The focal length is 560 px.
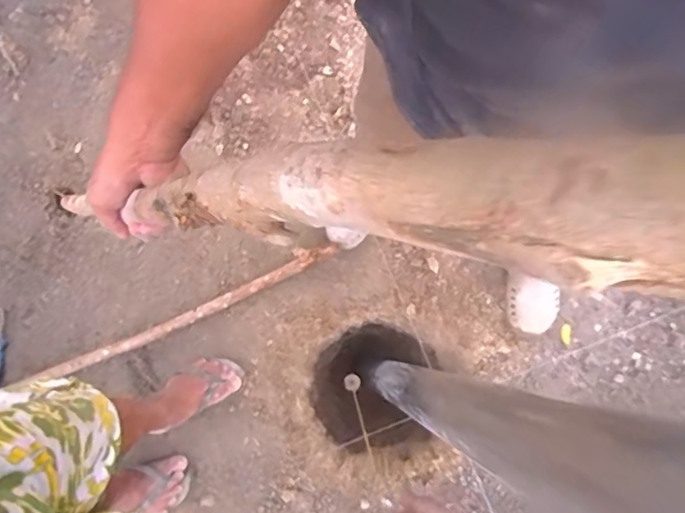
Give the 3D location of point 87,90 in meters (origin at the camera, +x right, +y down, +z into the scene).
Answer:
(-0.677, -0.441, 1.466)

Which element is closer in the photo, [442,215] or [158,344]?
[442,215]

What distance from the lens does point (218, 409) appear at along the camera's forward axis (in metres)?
1.23

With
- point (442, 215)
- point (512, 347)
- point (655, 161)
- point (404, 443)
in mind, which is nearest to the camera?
point (655, 161)

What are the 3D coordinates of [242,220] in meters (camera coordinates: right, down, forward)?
(-0.052, -0.018, 0.288)

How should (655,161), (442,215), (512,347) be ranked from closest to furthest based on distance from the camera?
(655,161) → (442,215) → (512,347)

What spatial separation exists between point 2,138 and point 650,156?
5.315 feet

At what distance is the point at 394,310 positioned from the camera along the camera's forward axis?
1.30m

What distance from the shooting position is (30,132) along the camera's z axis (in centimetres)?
142.1

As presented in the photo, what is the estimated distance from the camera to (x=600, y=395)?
1.21 metres

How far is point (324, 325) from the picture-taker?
1.30 metres

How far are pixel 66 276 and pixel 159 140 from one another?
992 millimetres

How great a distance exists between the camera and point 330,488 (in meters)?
1.16

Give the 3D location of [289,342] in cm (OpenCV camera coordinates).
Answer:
(-12.2, 19.6, 127.7)

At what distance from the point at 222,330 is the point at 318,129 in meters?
0.55

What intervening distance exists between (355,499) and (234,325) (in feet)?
1.49

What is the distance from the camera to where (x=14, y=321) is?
1.29 meters

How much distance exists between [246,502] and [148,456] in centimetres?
23.3

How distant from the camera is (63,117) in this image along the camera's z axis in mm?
1435

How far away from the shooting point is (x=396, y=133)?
65.9 centimetres

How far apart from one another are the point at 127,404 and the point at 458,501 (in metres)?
0.68

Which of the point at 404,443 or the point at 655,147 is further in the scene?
the point at 404,443

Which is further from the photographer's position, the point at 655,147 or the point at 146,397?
the point at 146,397
